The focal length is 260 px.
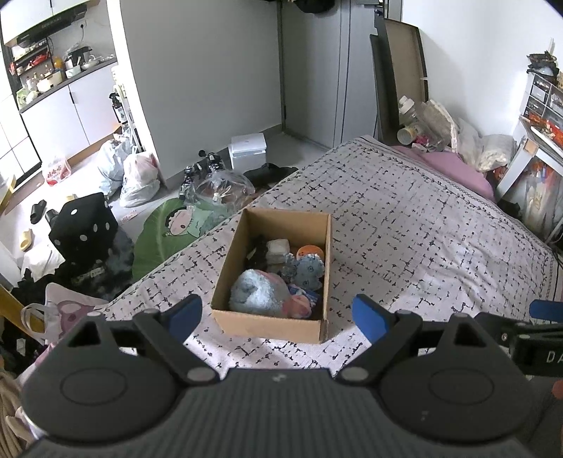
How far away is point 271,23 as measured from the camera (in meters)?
1.193

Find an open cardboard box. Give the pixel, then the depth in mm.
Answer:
(326, 268), 376 mm

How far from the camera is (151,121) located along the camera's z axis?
1.124 m

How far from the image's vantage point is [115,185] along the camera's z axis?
1.341 meters

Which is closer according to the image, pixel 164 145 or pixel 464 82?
pixel 464 82

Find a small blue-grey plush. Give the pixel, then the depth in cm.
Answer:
[306,270], 41.4 cm

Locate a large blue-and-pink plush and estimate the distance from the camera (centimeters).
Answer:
(259, 294), 34.8 centimeters

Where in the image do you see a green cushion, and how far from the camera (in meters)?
[165,229], 1.193 meters

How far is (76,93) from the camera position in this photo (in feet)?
4.754

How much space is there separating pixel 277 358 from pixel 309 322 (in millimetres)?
116

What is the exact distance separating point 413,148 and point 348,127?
70.2 centimetres

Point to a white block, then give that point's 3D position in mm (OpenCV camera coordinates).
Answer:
[278, 247], at (1, 21, 472)

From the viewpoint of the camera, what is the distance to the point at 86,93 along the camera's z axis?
1514 mm

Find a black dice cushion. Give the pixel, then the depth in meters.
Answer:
(84, 226), 0.929 meters

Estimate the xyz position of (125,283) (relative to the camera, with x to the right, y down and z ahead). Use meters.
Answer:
(-0.661, 0.209, 0.980)

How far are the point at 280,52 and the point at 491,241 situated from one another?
1557 millimetres

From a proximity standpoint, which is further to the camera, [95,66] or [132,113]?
[95,66]

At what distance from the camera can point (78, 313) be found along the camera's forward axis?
2.251 ft

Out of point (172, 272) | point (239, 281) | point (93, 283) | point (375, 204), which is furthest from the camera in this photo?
point (93, 283)

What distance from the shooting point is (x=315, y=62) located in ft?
4.121

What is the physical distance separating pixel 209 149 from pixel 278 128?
558 millimetres

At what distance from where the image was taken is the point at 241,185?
1.293 m

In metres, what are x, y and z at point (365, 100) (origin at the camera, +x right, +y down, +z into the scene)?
(0.460, -0.708, 1.194)
